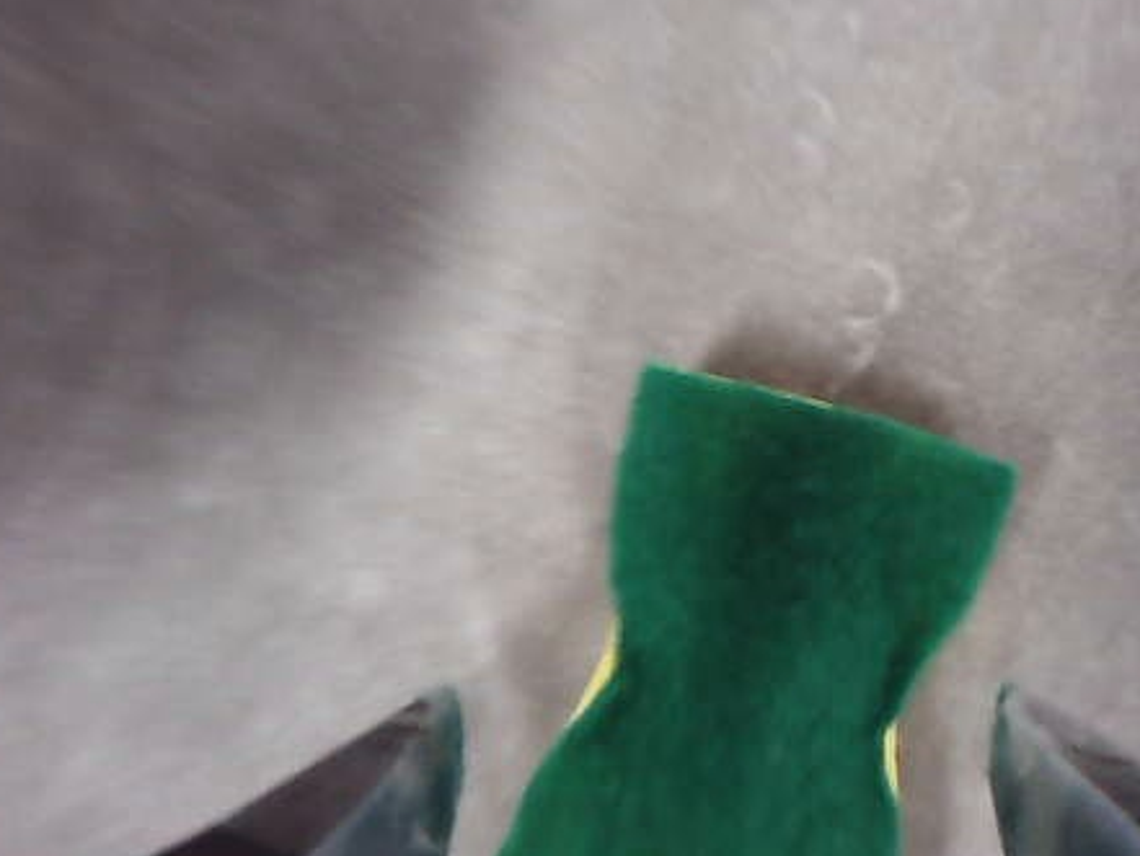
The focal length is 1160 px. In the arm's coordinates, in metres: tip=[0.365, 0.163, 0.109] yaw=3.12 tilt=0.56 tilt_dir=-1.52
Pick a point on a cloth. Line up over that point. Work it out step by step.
Cloth: at (761, 704)
Where the gripper would land: (742, 716)
Offset right in the picture ≈ 0.003 m
Offset up in the picture ≈ 0.002 m
Picture right, in the arm's axes = (cos(yaw), sin(yaw)) = (cos(3.12), sin(3.12)) = (-1.000, 0.022)
Picture up, in the arm's axes = (-sin(yaw), cos(yaw)) = (-0.022, -1.000)
Move = offset right × picture right + offset up × picture up = 0.003 × (-1.000, 0.022) + 0.002 × (-0.022, -1.000) = (-0.003, -0.002) m
Target = tip + move = (0.365, 0.163) + (-0.003, -0.002) = (0.362, 0.161) m
Length of the move = √((-0.003)² + (-0.002)²) = 0.004 m
Lined up before the move (within 0.02 m)? 0.004 < 0.02, so yes
